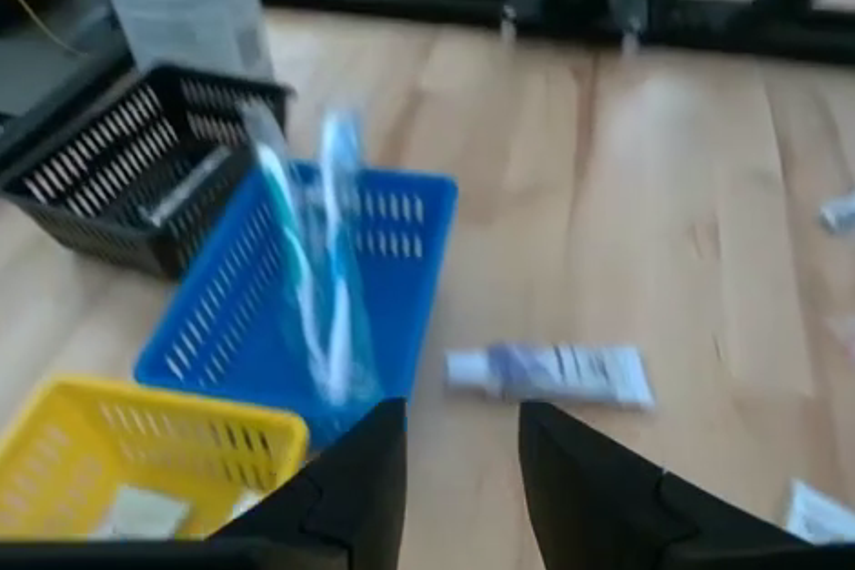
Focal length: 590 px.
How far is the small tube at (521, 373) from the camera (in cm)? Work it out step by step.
Actual span ≈ 9.9 cm
Edges: (448, 371), (644, 377)
Apparent span = √((644 - 448)² + (377 - 371)²) = 196 px
Distance = focal length × actual span / apparent span = 590 × 9.9 / 196 = 29.8 cm
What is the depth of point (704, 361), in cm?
30.6
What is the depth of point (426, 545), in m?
0.249
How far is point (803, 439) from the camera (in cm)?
27.7
